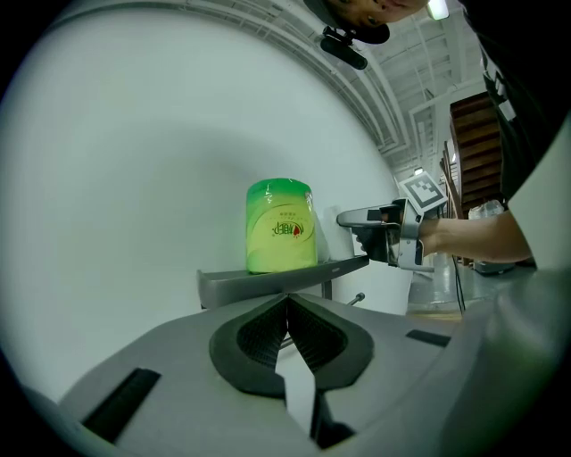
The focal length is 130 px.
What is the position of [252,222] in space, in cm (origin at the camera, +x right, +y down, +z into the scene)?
(-3.9, -0.6, 14.9)

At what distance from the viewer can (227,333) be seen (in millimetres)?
50

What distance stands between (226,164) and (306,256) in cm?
18.8

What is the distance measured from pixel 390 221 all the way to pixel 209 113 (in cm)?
38.3

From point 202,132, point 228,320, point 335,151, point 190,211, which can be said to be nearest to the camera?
point 228,320

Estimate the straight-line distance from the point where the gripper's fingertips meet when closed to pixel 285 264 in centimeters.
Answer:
2.9

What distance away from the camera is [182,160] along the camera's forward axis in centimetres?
15.5

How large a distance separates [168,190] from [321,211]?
309 millimetres

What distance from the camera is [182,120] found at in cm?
15.8

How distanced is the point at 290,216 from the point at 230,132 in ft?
0.693

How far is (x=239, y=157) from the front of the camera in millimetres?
215

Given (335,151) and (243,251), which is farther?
(335,151)

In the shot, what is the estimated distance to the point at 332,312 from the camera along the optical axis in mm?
70

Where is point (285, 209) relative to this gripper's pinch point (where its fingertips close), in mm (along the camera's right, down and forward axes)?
(-9, -73, 33)

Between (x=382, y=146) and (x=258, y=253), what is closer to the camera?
(x=258, y=253)

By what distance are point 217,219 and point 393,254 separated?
301mm

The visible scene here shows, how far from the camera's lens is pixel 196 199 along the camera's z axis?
163 millimetres

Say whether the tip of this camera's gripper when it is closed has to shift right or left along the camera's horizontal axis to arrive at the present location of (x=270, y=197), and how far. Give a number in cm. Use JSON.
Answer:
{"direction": "left", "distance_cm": 2.5}

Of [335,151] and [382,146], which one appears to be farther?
[382,146]

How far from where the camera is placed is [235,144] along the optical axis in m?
0.214

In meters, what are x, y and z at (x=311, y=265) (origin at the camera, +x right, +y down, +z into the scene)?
(0.027, 0.041, 0.141)

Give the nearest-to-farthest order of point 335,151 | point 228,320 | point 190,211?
point 228,320, point 190,211, point 335,151

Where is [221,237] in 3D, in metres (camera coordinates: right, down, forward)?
(-0.090, 0.014, 0.175)

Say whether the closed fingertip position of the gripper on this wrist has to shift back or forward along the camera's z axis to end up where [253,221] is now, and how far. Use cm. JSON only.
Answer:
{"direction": "forward", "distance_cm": 3.8}

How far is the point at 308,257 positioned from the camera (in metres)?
0.141

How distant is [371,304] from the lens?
17.73 inches

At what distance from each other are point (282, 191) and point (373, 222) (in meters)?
0.158
